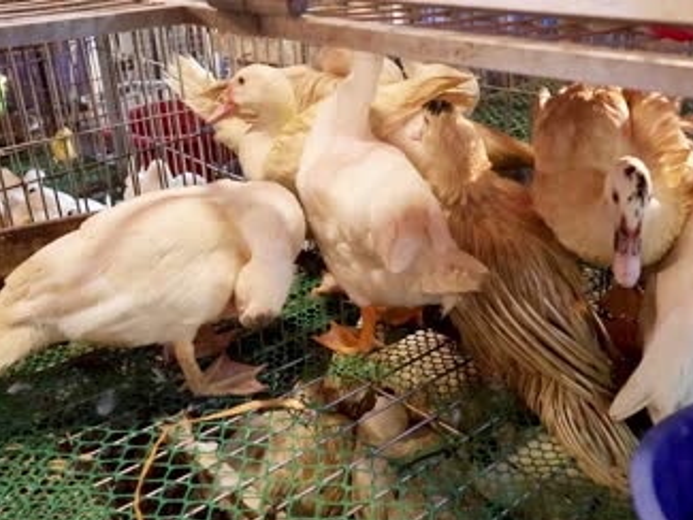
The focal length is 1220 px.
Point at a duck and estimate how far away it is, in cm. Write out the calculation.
Location: (525, 301)
Edge pixels: (431, 105), (619, 489)
Size in pixels = √((619 − 431)² + (489 − 105)²) = 428 px
Physical size ≈ 50.6 cm
Depth = focal length × physical size / size in pixels = 1220 × 50.6 / 428 = 144.2 cm
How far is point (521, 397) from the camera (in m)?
1.476
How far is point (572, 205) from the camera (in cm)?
143.6
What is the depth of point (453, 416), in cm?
147.4
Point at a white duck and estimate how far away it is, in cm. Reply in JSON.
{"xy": [148, 280], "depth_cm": 144.7}
